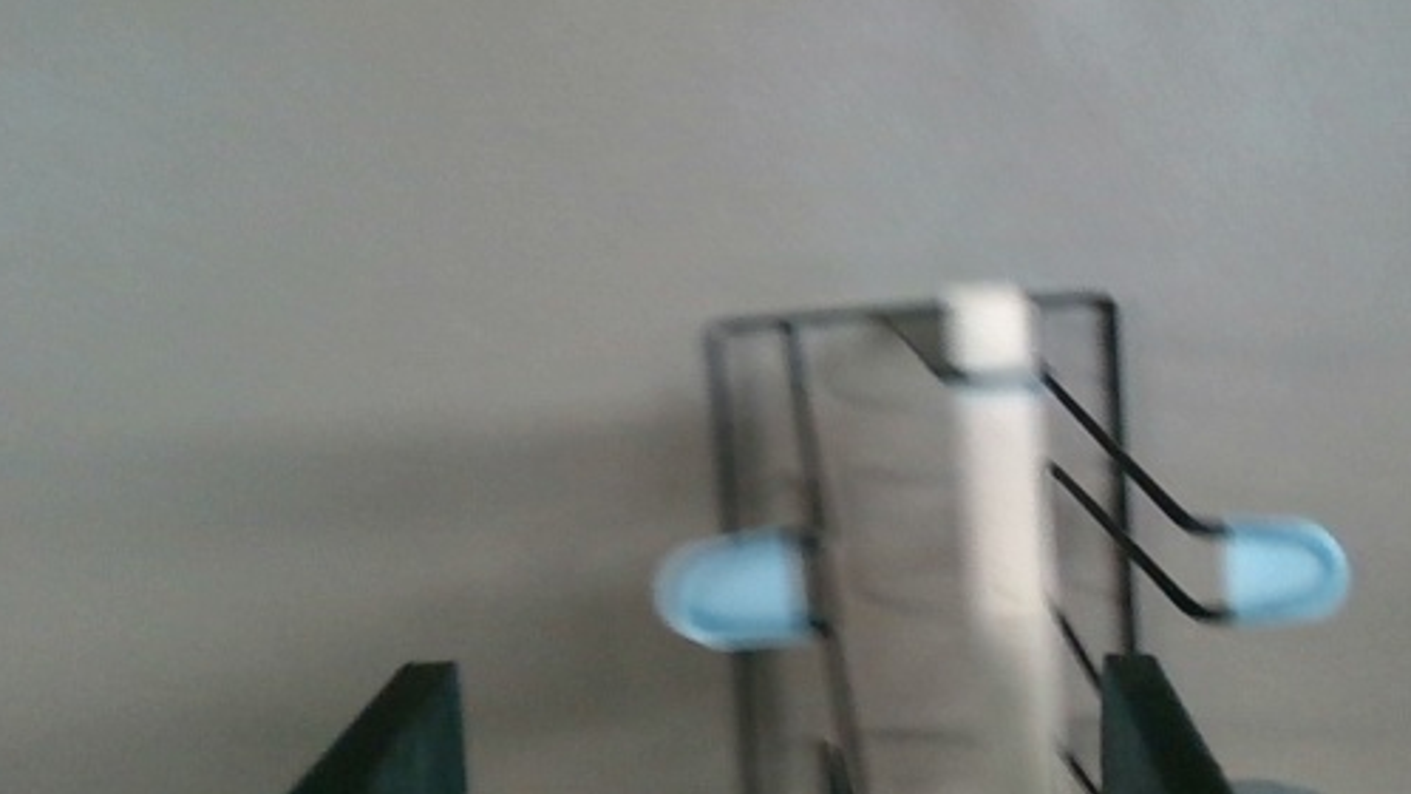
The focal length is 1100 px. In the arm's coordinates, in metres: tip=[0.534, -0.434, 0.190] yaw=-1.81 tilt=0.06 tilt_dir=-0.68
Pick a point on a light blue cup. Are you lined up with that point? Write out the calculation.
Light blue cup: at (729, 594)
Where the gripper would land: (811, 434)
Error right in the picture ≈ -0.019 m
Error up in the picture ≈ -0.022 m
Picture right, in the arm's axes = (cos(yaw), sin(yaw)) = (cos(-1.81), sin(-1.81)) = (-0.237, -0.972)
Picture up, in the arm's axes = (-sin(yaw), cos(yaw)) = (0.972, -0.237)
Move = error right × picture right + error up × picture up = -0.019 × (-0.237, -0.972) + (-0.022) × (0.972, -0.237) = (-0.017, 0.024) m
Target = tip + move = (0.534, -0.434) + (-0.017, 0.024) = (0.517, -0.410) m
Distance to move = √((-0.017)² + 0.024²) = 0.029 m
Lined up (within 0.02 m)? 0.029 ≥ 0.02, so no
